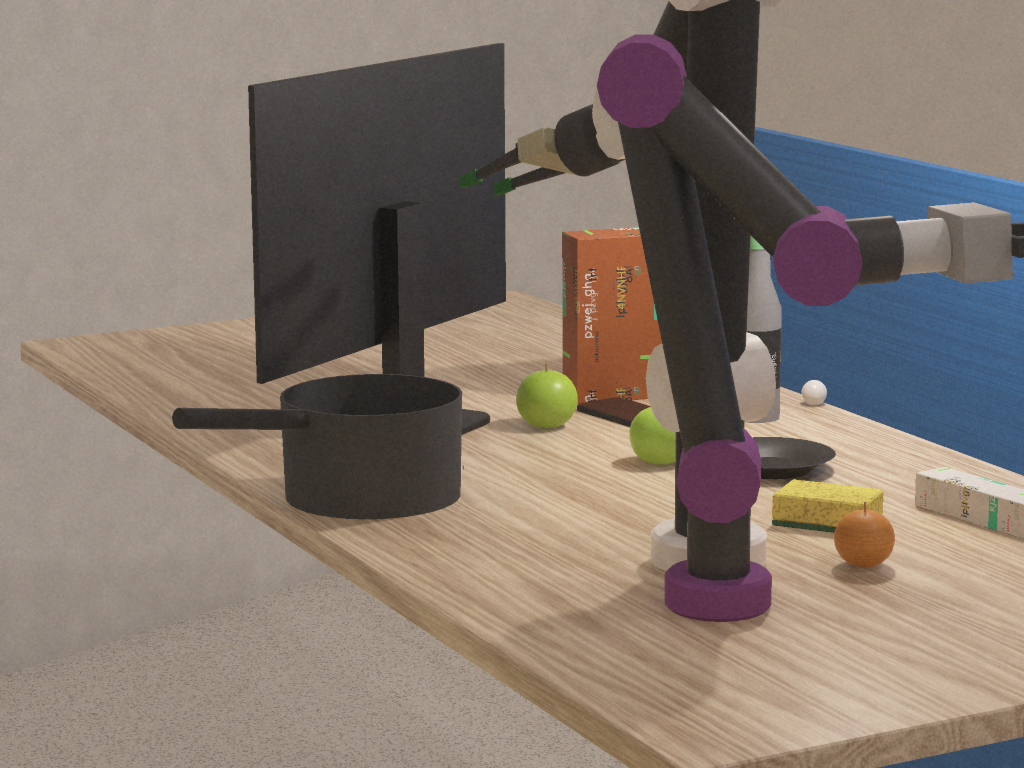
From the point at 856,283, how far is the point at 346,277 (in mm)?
889

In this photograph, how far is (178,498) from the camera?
5.368m

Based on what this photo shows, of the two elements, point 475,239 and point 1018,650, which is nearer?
point 1018,650

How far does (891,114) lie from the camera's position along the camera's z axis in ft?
19.458

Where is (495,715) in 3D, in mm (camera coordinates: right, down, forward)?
(-31, 629, 4854)

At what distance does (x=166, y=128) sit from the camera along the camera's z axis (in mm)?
5195

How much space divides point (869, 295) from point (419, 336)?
0.784 m

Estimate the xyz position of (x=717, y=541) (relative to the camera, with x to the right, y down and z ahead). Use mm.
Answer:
(193, 148, 2398)

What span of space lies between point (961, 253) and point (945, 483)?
0.530 m

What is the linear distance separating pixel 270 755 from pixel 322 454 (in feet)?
6.654

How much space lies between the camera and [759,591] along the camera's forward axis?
240.2cm

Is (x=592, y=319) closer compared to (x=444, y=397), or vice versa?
(x=444, y=397)

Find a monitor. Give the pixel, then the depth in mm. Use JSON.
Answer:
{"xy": [375, 209], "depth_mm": 3022}

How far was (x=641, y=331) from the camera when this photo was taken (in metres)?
3.251

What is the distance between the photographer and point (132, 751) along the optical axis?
4683 mm

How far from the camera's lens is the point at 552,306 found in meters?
3.866

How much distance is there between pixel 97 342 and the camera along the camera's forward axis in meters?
3.632

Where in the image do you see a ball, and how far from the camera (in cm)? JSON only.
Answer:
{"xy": [814, 392], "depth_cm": 321.8}

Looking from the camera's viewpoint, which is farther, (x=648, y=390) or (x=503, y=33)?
(x=503, y=33)
